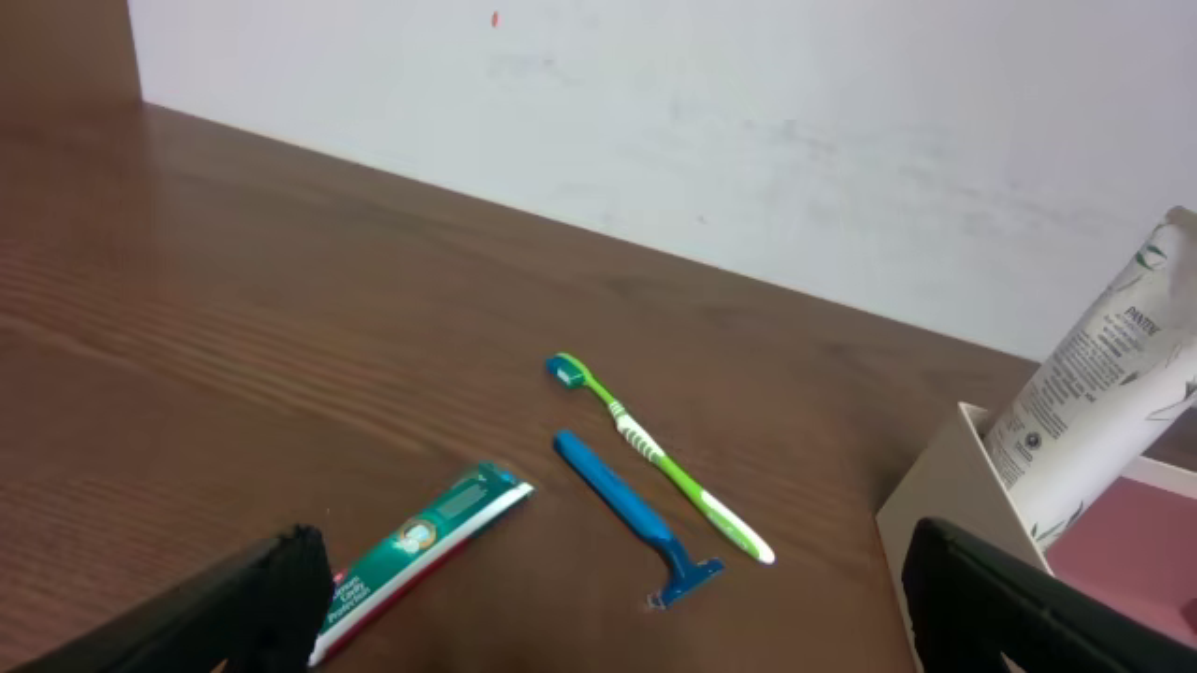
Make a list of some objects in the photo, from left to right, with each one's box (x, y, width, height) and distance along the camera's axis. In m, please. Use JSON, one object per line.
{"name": "green toothpaste box", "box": [309, 462, 224, 204], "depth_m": 0.294}
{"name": "green toothbrush", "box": [546, 353, 230, 212], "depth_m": 0.398}
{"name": "blue razor", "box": [554, 430, 170, 179], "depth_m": 0.289}
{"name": "white box", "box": [875, 404, 322, 267], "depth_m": 0.334}
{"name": "white tube", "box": [984, 208, 213, 342], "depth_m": 0.247}

